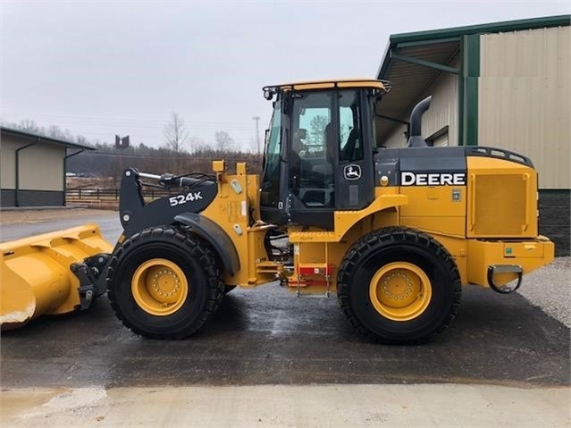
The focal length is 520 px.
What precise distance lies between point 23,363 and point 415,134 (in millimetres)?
4946

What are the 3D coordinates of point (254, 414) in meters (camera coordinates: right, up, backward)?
(-0.23, -1.44, -3.74)

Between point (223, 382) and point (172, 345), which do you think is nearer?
point (223, 382)

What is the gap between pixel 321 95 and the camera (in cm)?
568

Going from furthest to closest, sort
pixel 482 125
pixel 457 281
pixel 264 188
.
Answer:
pixel 482 125, pixel 264 188, pixel 457 281

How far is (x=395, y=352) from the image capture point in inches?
201

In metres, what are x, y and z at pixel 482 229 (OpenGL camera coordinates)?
(2.17, -0.17, -5.73)

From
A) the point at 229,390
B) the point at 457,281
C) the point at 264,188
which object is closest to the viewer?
the point at 229,390

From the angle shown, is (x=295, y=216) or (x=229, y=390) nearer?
(x=229, y=390)

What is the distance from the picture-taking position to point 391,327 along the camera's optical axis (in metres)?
5.26

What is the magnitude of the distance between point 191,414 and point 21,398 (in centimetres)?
145

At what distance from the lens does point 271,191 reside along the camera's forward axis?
6047 mm

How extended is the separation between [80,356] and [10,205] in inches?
1140

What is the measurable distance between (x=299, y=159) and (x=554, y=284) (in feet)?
16.2

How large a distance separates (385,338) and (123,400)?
8.53 feet

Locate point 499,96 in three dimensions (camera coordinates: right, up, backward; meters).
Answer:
(4.34, 2.38, -10.53)

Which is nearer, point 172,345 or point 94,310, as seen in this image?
point 172,345

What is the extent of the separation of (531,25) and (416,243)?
24.2 feet

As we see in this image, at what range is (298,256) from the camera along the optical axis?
572 cm

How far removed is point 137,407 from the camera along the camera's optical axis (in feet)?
12.7

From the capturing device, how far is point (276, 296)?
306 inches

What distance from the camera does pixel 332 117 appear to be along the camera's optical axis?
5.68 m

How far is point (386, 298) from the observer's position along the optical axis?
5.42m
